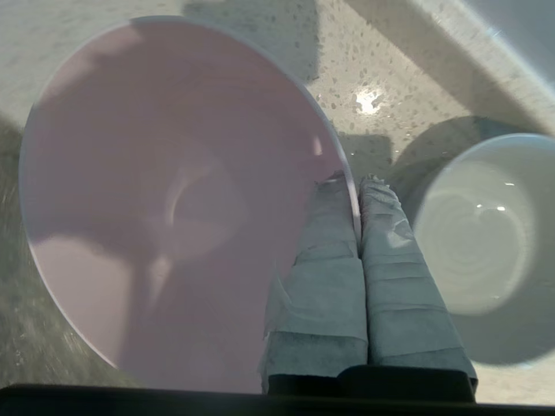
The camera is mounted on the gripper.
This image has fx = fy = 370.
Query: What depth does the camera see the white bowl at (494,230) at? A rough figure will do. Reply in plain English.
Result: 0.22 m from the camera.
Query: Taking depth into account, what's the distance between the white bowl at (494,230) and the point at (11,259)? A rough figure will do. Reply in plain English.
Result: That's roughly 0.46 m.
Query: Determine whether the point at (531,277) is positioned at a distance of less than 0.09 m from the camera. Yes or no?
Result: no
Query: Estimate depth: the point at (39,368). A rough figure will do. Reply in plain English.
Result: The depth is 0.42 m.
Query: Can you tell me which is farther away, the point at (11,189) or the point at (42,18)? Reply in plain English.
Result: The point at (11,189) is farther.
Query: Camera-to-point at (515,193) range? A rough figure will do. Reply in plain English.
Result: Its depth is about 0.22 m.
Query: Which is the more distant of the point at (11,259) and the point at (344,91)? Reply in plain English.
Result: The point at (11,259), by depth.
